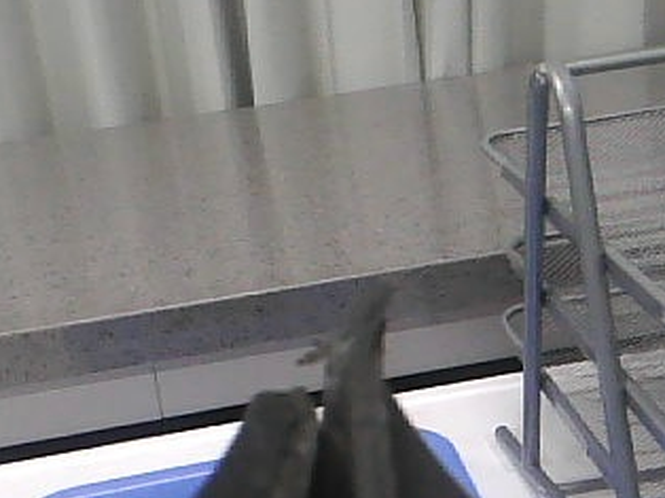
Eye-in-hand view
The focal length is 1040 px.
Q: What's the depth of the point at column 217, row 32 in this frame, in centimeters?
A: 121.0 centimeters.
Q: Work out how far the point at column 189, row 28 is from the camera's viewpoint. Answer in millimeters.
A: 1207 millimeters.
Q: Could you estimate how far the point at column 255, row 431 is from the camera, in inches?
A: 4.2 inches.
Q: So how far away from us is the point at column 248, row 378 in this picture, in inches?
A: 29.2 inches.
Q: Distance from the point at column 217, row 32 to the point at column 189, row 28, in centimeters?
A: 3.2 centimeters.
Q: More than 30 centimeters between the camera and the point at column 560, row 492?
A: Yes.
